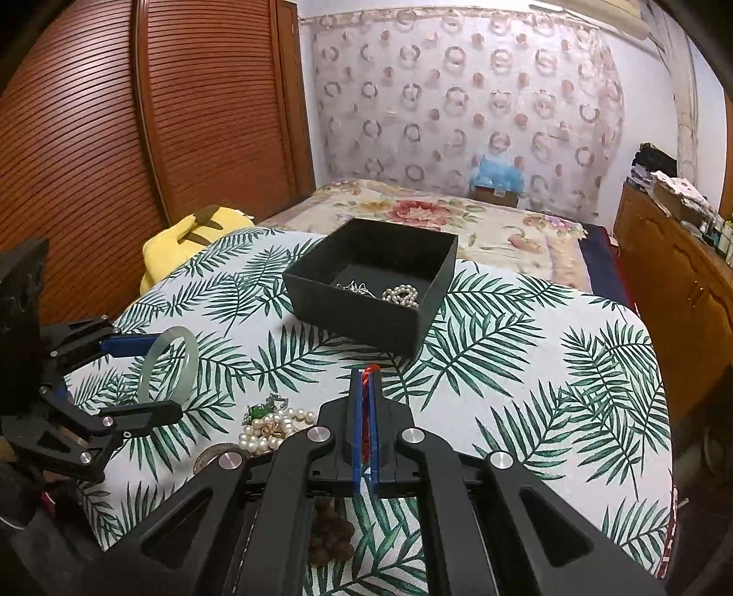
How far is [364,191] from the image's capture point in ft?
4.407

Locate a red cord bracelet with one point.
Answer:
(370,368)

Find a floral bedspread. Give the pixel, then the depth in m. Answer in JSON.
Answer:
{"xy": [458, 220], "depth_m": 1.095}

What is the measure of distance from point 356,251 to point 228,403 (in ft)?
0.736

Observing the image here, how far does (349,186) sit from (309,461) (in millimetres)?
1482

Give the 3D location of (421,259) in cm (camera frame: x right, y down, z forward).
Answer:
(6.2, -5.4, 30.3)

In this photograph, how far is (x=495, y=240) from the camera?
96.0cm

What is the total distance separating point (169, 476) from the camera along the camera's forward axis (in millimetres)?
153

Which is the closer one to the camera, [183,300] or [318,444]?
[318,444]

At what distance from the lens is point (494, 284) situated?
11.58 inches

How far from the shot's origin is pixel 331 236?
29.4 centimetres

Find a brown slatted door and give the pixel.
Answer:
(115,138)

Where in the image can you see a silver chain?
(355,288)

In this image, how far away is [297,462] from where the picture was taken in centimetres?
6.6

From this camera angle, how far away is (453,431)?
17.9 cm

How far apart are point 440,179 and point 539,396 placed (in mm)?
2047

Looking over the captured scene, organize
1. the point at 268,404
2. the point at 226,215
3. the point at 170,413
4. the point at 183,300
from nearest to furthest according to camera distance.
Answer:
the point at 170,413 < the point at 268,404 < the point at 183,300 < the point at 226,215

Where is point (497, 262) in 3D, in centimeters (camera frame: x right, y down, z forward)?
(42.8, -15.2, 83.7)

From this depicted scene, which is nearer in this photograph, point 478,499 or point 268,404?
point 478,499

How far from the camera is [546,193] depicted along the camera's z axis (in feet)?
5.152

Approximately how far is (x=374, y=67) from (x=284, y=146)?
43.65 inches
